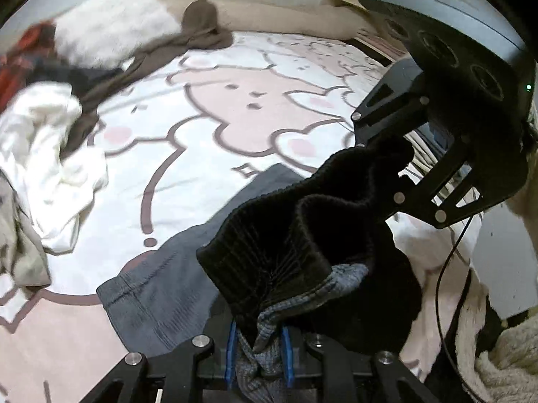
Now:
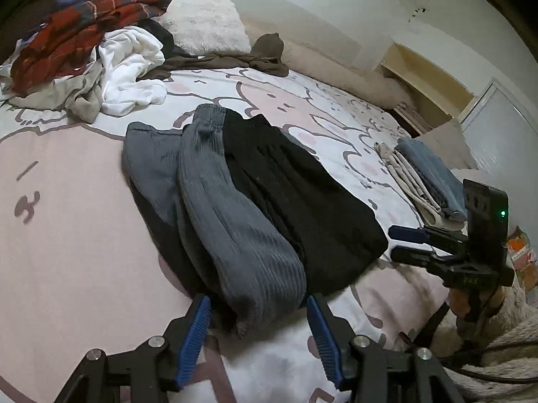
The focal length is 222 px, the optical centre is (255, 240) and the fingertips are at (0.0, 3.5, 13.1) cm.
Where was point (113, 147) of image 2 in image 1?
[100, 321]
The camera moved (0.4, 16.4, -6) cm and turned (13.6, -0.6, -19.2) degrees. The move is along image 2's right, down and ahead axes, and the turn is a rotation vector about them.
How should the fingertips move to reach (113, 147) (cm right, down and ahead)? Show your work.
Same point in image 1: (100, 321)
Lens distortion: too large to triangulate
Estimated depth: about 19.8 cm
Right of the camera: about -16.2 cm
Down from the camera: about -10.6 cm
Offset = (right, down, depth) - fingertips = (-16.2, -10.6, 19.8) - (0.0, 3.5, 13.1) = (-16.2, -14.1, 6.7) cm
Between the fingers? no
